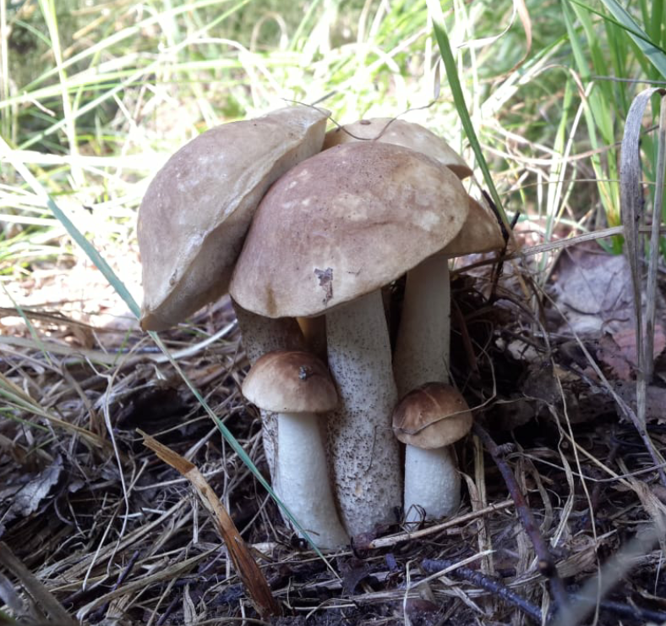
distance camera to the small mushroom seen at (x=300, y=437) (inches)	11
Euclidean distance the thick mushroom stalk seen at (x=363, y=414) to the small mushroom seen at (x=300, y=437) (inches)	1
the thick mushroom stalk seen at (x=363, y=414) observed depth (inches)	11
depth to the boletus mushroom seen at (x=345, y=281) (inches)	9
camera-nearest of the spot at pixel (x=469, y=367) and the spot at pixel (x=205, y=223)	spot at pixel (x=205, y=223)
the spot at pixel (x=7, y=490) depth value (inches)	12
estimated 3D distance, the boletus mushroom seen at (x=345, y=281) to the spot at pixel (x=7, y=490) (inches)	7
